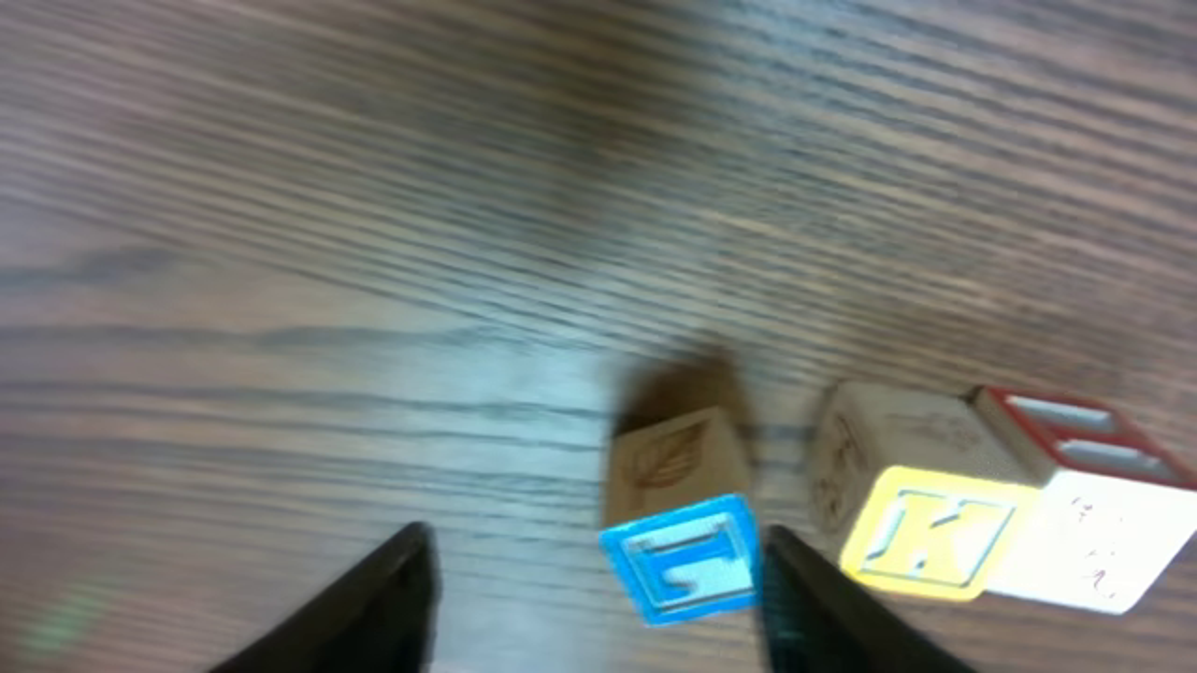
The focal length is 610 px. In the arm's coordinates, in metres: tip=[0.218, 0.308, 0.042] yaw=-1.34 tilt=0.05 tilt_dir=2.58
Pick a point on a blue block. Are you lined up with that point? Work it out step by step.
Blue block: pixel (683, 552)
Spot straight below the gripper: (601, 390)
Offset right in the image ≈ 0.017 m
Offset up in the image ≈ -0.017 m
Image right, in the arm's axes = (cos(yaw), sin(yaw)) = (cos(-1.34), sin(-1.34)) = (0.229, -0.973)
Image up, in the arm's axes = (-sin(yaw), cos(yaw)) = (0.973, 0.229)
Move = offset right · image right + offset up · image up = 0.017 · (0.229, -0.973) + (-0.017) · (0.973, 0.229) = (-0.013, -0.020) m
Goal = tip + move = (0.218, 0.308) + (-0.013, -0.020) = (0.205, 0.288) m
Distance to move = √((-0.013)² + (-0.020)²) = 0.024 m
Lined up (within 0.02 m)? 0.024 ≥ 0.02, so no
